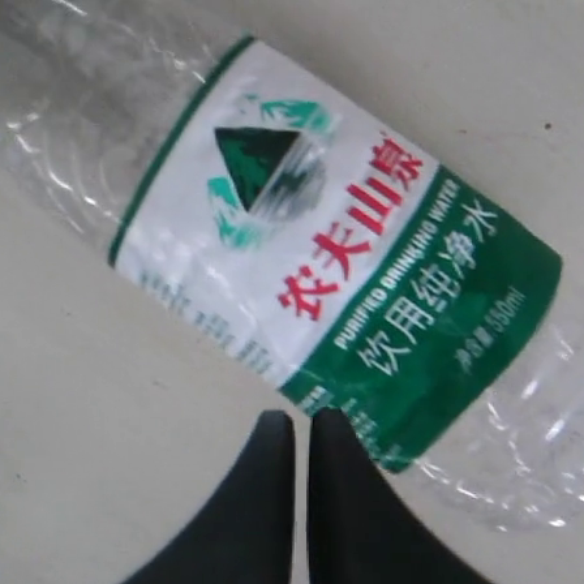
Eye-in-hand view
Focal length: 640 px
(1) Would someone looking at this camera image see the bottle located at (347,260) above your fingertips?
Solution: yes
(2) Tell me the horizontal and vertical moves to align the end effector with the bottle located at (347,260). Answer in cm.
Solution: right: 1.1 cm, up: 2.5 cm
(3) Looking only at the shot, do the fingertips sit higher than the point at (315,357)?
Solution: no
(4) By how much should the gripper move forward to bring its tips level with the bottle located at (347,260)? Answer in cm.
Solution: approximately 4.2 cm
